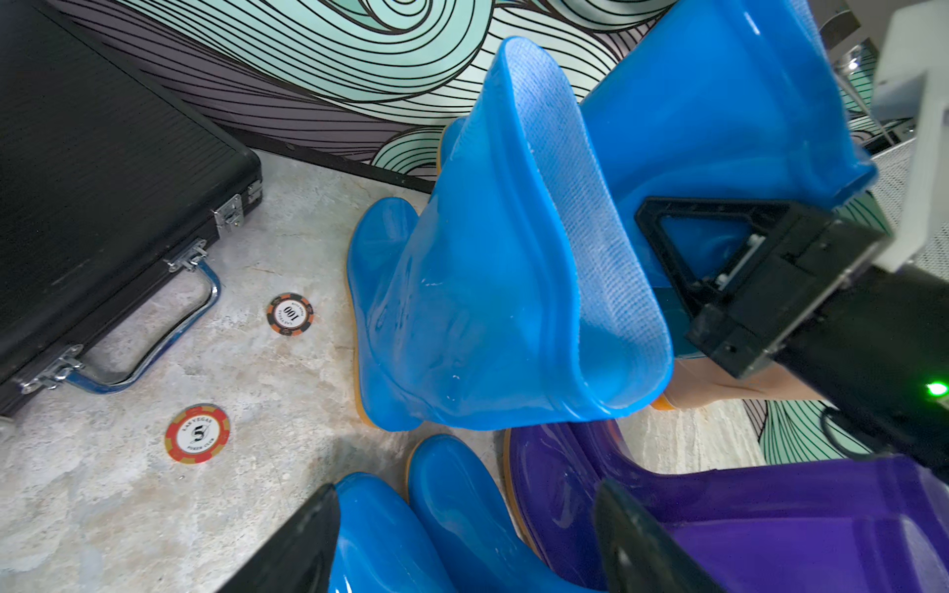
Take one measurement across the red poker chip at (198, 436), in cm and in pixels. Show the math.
Actual size ≈ 4.0 cm
Edges: (183, 411), (212, 457)
Size in pixels = √((212 − 183)² + (457 − 411)²) = 54 px
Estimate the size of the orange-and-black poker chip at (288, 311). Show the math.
Actual size ≈ 4.1 cm
Edges: (278, 296), (302, 332)
Size in pixels = √((302 − 278)² + (332 − 296)²) = 43 px
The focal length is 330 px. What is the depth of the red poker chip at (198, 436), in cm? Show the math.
Depth = focal length × actual size ÷ size in pixels = 330 × 4.0 ÷ 54 = 24.4 cm
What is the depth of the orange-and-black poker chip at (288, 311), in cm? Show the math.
Depth = focal length × actual size ÷ size in pixels = 330 × 4.1 ÷ 43 = 31.5 cm
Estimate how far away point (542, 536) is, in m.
0.320
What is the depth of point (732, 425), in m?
0.607
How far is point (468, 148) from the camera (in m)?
0.146
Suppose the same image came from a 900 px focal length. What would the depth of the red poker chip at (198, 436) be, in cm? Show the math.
Depth = focal length × actual size ÷ size in pixels = 900 × 4.0 ÷ 54 = 66.7 cm
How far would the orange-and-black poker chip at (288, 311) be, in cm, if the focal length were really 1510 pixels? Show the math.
Depth = focal length × actual size ÷ size in pixels = 1510 × 4.1 ÷ 43 = 144.0 cm
